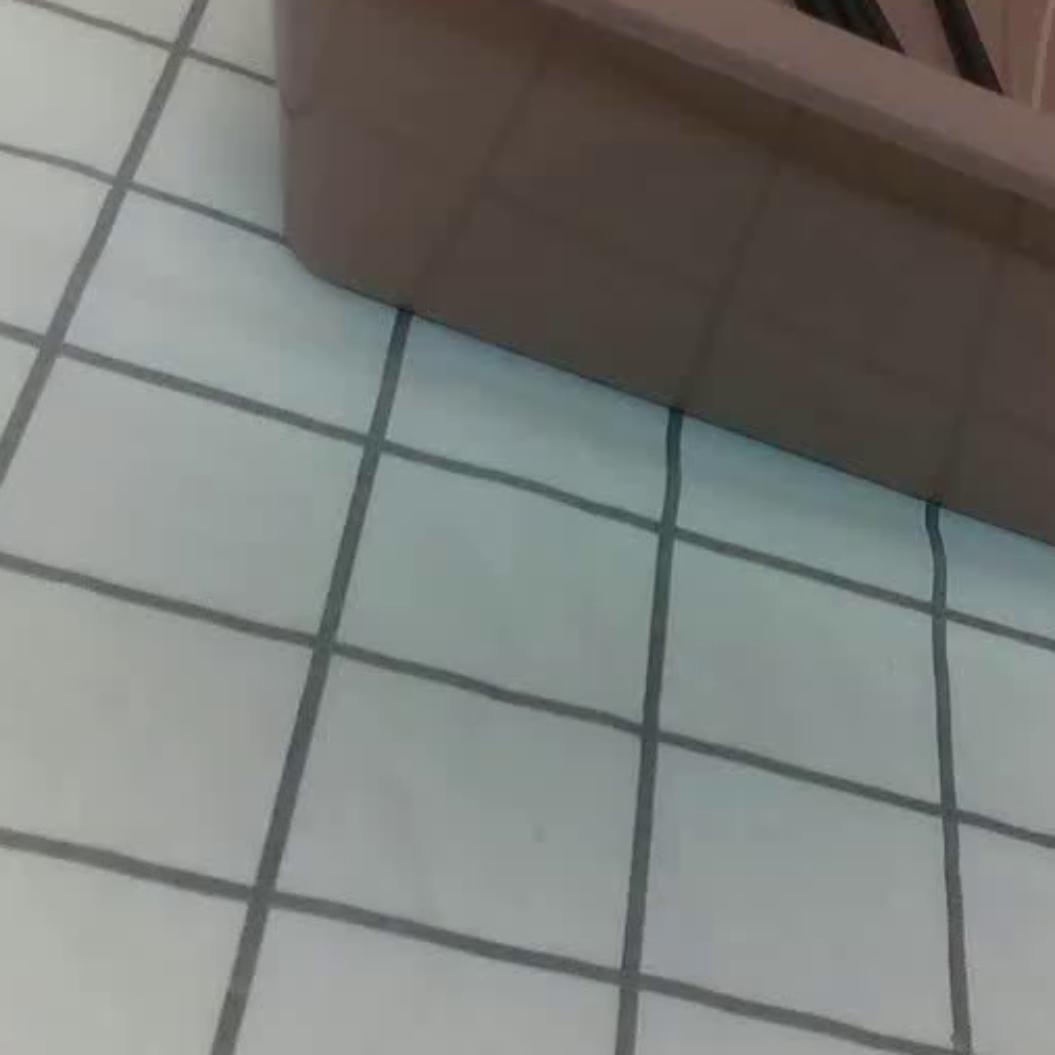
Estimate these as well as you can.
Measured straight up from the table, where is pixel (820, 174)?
7 cm
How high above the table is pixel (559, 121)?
6 cm
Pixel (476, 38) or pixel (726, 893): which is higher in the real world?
pixel (476, 38)
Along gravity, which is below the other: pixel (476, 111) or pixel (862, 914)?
pixel (862, 914)
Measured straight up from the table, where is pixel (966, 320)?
5 cm
